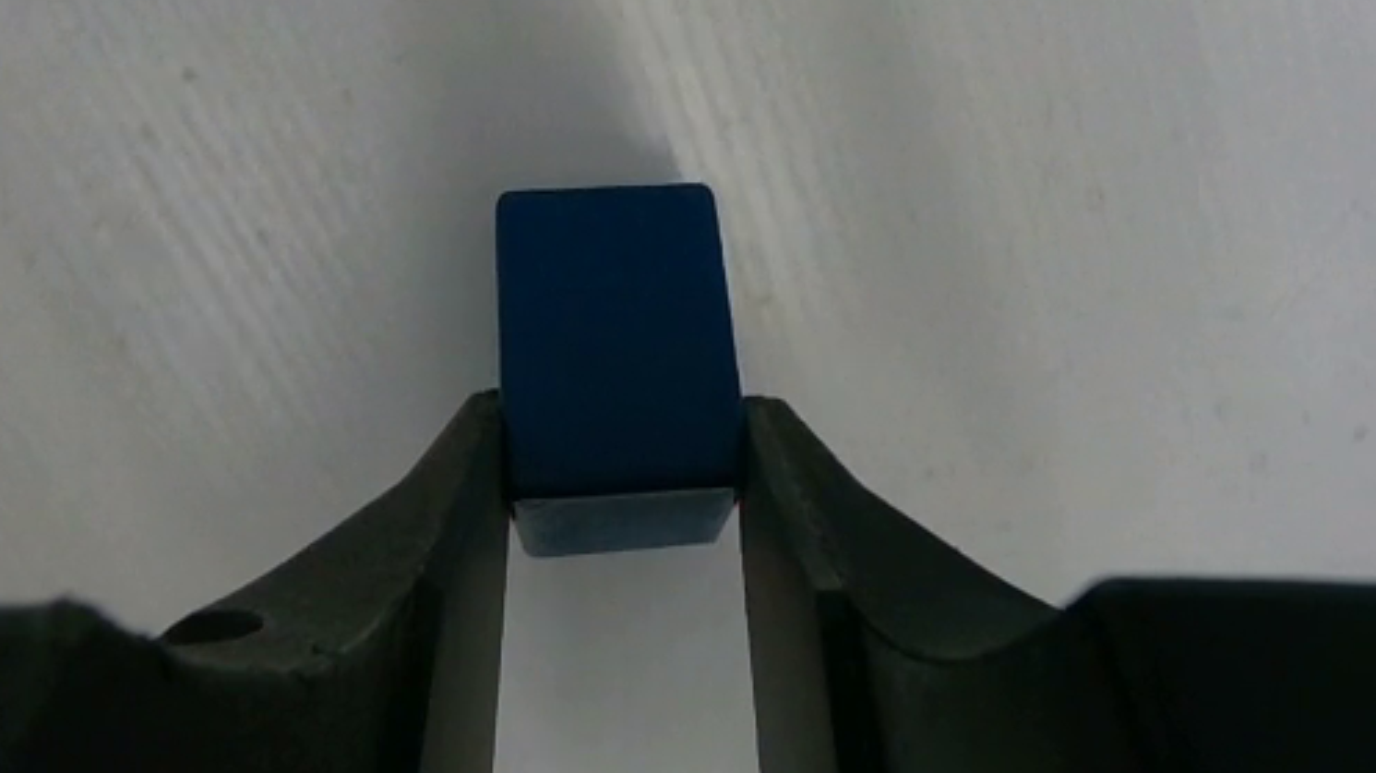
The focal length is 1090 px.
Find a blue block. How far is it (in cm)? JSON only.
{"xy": [618, 369], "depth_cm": 13.2}
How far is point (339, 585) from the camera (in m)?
0.081
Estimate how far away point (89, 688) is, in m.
0.039
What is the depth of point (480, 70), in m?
0.148
